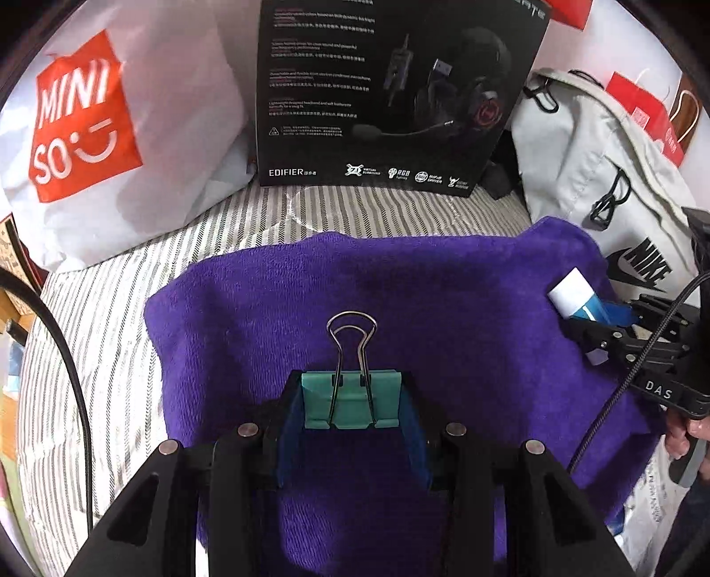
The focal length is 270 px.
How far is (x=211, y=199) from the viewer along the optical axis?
0.18 meters

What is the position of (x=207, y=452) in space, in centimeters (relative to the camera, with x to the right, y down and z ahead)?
(-4.6, 4.6, 7.0)

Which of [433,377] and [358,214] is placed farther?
[358,214]

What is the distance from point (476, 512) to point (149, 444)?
148 millimetres

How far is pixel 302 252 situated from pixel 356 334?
5.0cm

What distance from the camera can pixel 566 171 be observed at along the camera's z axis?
173mm

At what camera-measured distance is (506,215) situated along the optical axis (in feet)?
0.83

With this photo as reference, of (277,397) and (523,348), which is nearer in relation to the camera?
(277,397)

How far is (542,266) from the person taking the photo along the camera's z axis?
0.18 meters

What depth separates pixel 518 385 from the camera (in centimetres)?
14.2

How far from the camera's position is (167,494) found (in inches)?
1.76

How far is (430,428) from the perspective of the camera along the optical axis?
7.8 centimetres

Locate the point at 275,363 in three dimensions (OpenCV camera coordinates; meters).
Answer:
(-0.036, 0.027, 0.127)

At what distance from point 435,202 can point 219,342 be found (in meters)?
0.22

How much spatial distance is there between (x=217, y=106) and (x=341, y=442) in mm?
207

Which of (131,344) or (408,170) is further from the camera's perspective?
(408,170)

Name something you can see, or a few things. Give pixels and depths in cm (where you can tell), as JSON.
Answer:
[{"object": "tube", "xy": [577, 295], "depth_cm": 15.5}, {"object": "white Miniso bag", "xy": [111, 133]}, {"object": "teal binder clip", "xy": [352, 399], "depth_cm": 11.3}, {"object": "black headset box", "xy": [391, 88], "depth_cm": 14.7}, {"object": "purple towel", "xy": [400, 288], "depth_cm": 15.2}]

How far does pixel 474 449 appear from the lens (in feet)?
0.22
